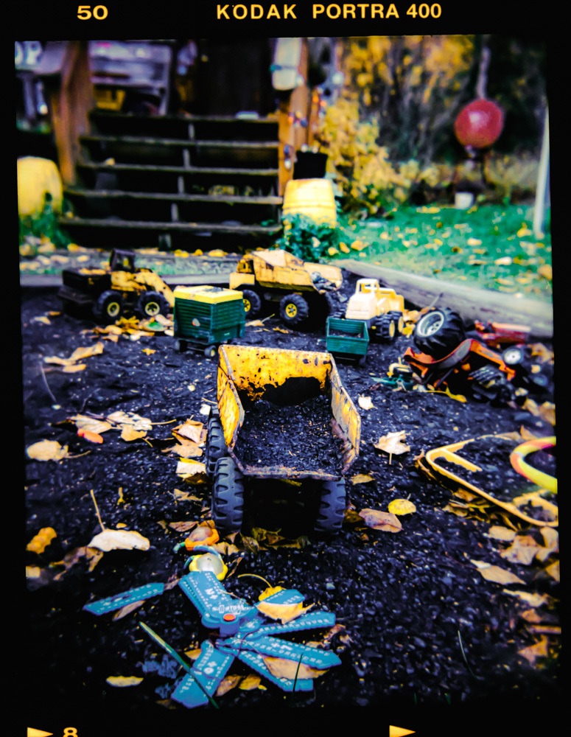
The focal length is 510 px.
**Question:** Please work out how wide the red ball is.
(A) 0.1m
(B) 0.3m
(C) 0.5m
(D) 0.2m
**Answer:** (B) 0.3m

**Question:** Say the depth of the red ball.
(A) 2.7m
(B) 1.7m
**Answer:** (A) 2.7m

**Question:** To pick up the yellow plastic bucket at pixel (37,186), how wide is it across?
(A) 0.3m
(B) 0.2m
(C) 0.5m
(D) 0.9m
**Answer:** (A) 0.3m

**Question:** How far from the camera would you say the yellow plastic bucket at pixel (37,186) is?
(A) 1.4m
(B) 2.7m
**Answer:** (B) 2.7m

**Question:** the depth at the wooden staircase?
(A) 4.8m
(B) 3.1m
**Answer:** (B) 3.1m

